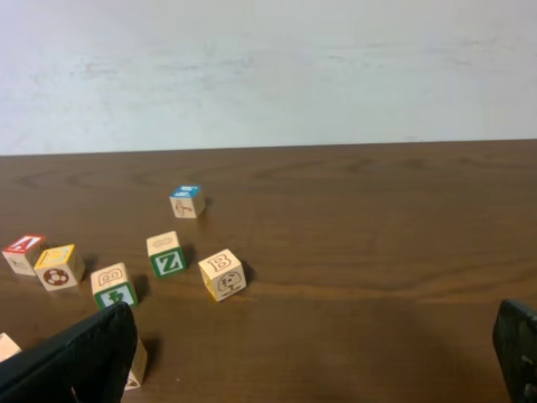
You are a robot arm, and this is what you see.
Q: How far sideways must you move the gripper to be aligned with the whitish block seen at (223, 270)?
A: Maybe 7.6 centimetres to the left.
Q: how far do the fingers have to go forward to get to the whitish block seen at (223, 270)
A: That'd be 19.3 centimetres.
